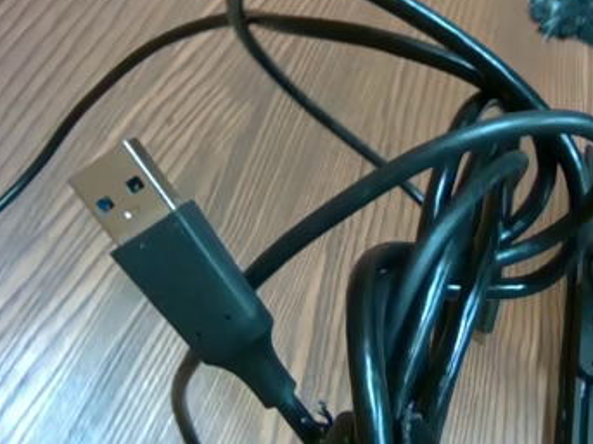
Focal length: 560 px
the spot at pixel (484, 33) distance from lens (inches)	23.0
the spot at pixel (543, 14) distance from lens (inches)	6.6
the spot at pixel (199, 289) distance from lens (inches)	4.4
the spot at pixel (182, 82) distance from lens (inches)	17.4
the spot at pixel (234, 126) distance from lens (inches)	17.1
